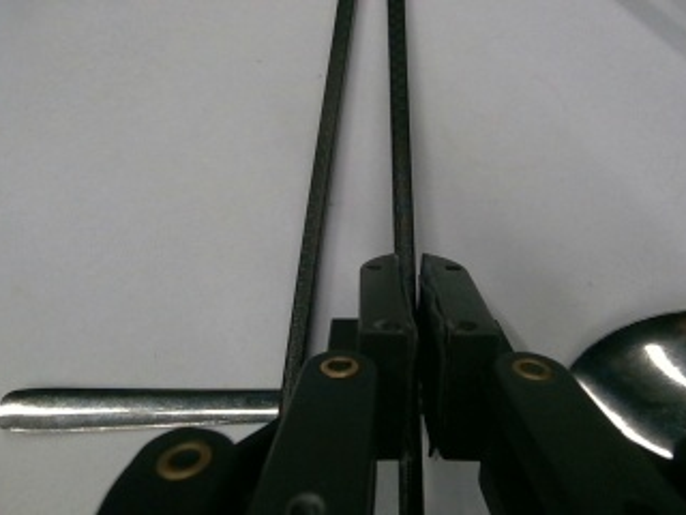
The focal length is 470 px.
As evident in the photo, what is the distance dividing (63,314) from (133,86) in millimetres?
79

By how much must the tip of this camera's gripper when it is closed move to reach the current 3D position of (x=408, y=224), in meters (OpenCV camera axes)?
(0.004, -0.016, 0.015)

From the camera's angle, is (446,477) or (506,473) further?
(446,477)

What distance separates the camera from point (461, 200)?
131mm

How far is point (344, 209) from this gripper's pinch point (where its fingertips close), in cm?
3.2

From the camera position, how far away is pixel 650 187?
12.7 cm

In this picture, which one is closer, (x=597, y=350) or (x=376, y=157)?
(x=597, y=350)

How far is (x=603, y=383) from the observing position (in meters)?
0.101

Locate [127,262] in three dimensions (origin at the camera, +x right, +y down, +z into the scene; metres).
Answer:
(-0.060, 0.001, 0.133)

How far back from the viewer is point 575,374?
0.349ft

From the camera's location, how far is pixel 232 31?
16.5cm

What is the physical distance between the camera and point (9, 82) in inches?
6.46

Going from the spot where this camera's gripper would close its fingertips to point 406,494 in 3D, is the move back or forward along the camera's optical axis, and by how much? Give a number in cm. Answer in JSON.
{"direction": "back", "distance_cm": 3.2}

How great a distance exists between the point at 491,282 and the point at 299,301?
5.1 cm

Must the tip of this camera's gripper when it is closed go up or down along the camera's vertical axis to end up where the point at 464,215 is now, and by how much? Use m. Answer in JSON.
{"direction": "up", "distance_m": 0.018}

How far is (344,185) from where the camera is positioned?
136 millimetres

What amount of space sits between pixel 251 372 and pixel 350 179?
0.199 ft

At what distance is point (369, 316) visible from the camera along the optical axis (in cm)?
7.7

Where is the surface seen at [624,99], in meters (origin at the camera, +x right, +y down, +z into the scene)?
(0.087, -0.049, 0.139)

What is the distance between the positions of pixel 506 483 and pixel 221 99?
0.449 ft

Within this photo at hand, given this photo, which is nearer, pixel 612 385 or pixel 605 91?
pixel 612 385

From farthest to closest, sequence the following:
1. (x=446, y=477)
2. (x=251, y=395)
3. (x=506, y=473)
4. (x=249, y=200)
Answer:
(x=249, y=200), (x=251, y=395), (x=446, y=477), (x=506, y=473)

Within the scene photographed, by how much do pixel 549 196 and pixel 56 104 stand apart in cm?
16.0

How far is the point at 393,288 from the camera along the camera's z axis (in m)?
0.086

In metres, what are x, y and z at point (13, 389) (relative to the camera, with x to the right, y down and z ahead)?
(-0.083, 0.033, 0.121)

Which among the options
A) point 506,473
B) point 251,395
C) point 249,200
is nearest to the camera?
point 506,473

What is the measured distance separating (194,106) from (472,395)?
0.419 feet
